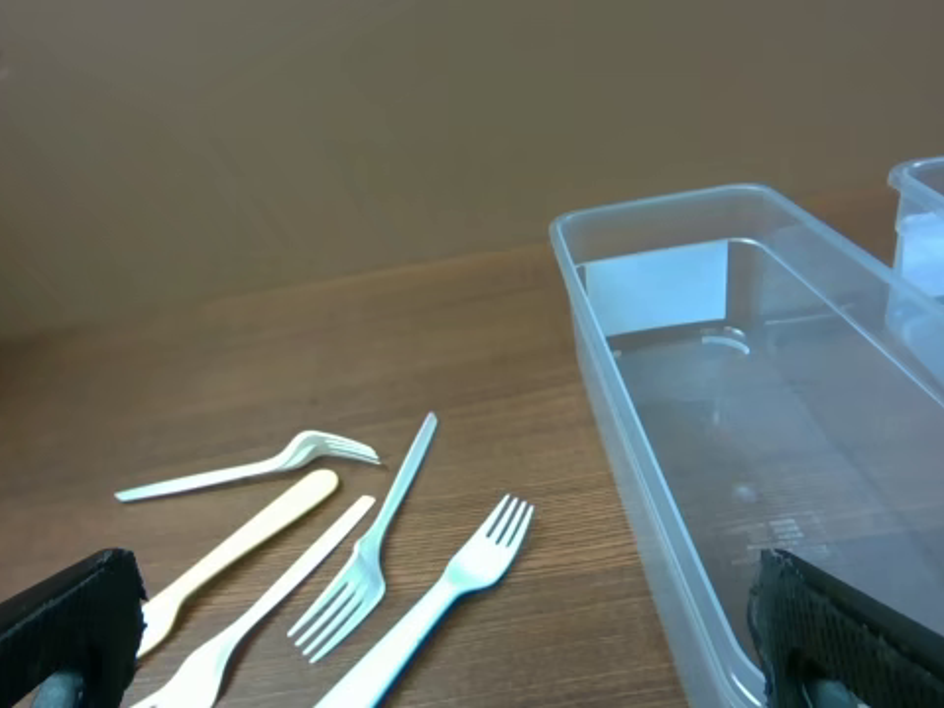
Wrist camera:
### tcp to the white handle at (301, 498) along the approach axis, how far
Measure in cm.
21.9 centimetres.

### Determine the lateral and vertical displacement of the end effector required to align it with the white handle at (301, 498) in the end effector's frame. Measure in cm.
Left by 8.4 centimetres and down by 16.0 centimetres.

